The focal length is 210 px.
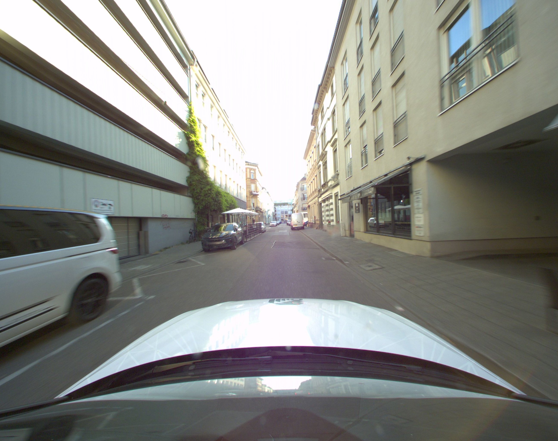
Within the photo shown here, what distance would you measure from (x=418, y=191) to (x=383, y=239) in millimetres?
3248

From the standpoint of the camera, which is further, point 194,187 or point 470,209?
point 194,187

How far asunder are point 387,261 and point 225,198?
49.5 feet

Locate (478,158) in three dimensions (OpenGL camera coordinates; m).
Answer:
(6.11, 1.88, -6.52)

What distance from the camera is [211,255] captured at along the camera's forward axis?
10795mm

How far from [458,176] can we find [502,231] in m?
2.18

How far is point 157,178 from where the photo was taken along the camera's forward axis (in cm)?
1250

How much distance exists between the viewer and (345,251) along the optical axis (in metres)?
9.72

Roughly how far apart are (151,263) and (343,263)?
799cm

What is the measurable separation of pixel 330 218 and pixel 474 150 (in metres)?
14.3

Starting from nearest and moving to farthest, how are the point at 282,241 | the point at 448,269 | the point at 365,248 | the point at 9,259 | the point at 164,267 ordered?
the point at 9,259, the point at 448,269, the point at 164,267, the point at 365,248, the point at 282,241

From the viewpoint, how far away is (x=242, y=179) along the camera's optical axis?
36783mm

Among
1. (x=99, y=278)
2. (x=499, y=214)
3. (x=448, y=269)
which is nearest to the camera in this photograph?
(x=99, y=278)

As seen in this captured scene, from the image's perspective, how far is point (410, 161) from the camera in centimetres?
730

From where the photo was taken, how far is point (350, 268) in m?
6.97

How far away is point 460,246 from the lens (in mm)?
6519

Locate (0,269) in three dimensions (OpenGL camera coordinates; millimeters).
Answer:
(-3245, -567, -2396)

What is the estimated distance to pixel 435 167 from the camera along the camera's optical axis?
6.53 m

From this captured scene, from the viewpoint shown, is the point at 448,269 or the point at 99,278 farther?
the point at 448,269

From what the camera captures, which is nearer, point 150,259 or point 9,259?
point 9,259

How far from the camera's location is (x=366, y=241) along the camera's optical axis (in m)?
11.7

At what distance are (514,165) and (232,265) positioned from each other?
9731 millimetres

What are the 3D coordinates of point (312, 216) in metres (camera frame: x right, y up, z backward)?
(4.98, 0.50, -35.10)
